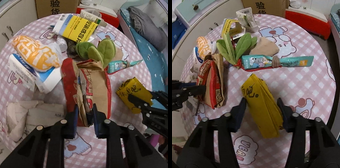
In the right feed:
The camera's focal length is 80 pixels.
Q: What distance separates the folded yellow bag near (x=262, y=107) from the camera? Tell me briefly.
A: The folded yellow bag near (x=262, y=107) sits about 9.6cm away.
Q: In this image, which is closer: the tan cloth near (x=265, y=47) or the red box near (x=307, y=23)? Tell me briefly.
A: Pretty sure it's the tan cloth.
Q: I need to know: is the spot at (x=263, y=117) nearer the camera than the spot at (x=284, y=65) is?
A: Yes
